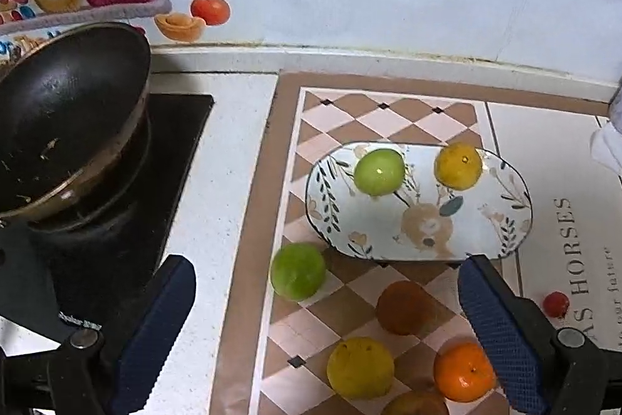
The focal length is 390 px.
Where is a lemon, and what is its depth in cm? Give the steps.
Location: (459, 163)
Opposite edges: (448, 187), (469, 144)
Apparent size = √((469 - 448)² + (187 - 144)²) = 48 px
True size ≈ 5.7 cm
Distance from the camera = focal length · true size / apparent size = 390 · 5.7 / 48 = 46.3 cm
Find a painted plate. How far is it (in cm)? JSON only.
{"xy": [428, 220], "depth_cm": 43.8}
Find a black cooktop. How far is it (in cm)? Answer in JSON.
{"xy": [56, 282], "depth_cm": 37.7}
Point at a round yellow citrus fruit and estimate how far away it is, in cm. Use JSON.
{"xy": [361, 367], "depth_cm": 29.6}
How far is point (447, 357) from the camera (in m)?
0.316
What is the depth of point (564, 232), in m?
0.428
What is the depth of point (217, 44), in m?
0.580
